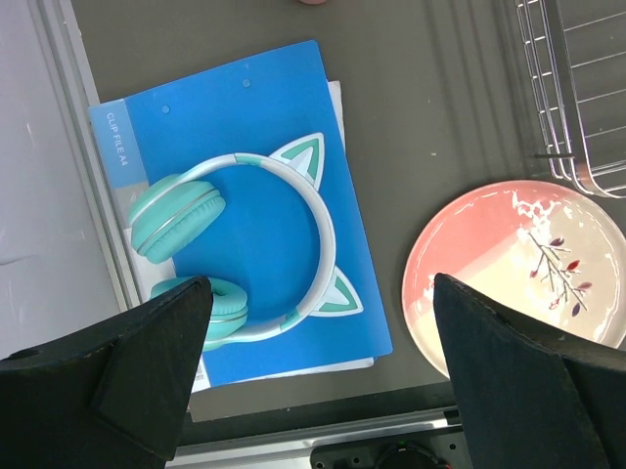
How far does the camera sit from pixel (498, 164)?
35.4cm or so.
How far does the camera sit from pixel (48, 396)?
6.3cm or so.
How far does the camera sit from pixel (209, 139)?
37.6cm or so.
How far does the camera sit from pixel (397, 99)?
35.8cm or so.
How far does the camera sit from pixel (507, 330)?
8.8cm or so.
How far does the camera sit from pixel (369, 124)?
36.4cm or so.
